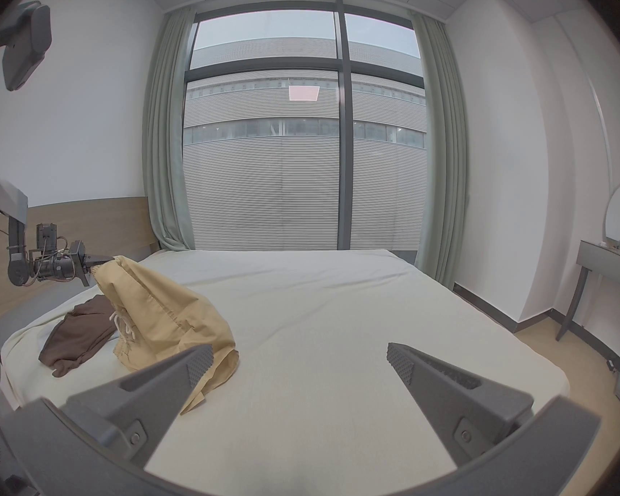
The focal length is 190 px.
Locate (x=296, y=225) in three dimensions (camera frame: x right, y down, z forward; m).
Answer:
(-0.119, -0.195, 1.592)

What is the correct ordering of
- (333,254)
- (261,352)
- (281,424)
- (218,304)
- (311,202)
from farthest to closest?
(311,202) → (333,254) → (218,304) → (261,352) → (281,424)

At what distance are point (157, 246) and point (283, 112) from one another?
155.8cm

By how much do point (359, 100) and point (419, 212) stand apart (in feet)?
3.553

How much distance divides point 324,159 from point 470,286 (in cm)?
169.8

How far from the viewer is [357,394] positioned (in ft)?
1.093

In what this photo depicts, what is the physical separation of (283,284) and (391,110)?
1.659 m

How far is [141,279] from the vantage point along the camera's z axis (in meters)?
0.349

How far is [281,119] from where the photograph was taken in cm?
135.8

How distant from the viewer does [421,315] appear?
2.022ft

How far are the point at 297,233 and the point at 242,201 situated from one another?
54.3 cm

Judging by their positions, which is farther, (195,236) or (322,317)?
(195,236)

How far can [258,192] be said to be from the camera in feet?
4.879

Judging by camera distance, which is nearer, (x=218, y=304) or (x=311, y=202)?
(x=218, y=304)

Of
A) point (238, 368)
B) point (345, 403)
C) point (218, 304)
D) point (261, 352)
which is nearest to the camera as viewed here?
point (345, 403)

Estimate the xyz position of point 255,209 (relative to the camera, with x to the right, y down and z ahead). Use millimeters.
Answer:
(-459, -324, 1517)

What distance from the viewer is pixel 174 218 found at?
1.293 m

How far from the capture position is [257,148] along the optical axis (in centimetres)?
139.5

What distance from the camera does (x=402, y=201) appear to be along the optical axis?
1.503 m

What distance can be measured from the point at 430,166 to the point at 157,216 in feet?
7.355

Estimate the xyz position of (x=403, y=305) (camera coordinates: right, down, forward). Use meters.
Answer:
(0.378, 0.226, 0.690)

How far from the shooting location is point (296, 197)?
1.537 metres

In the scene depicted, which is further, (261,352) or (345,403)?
(261,352)
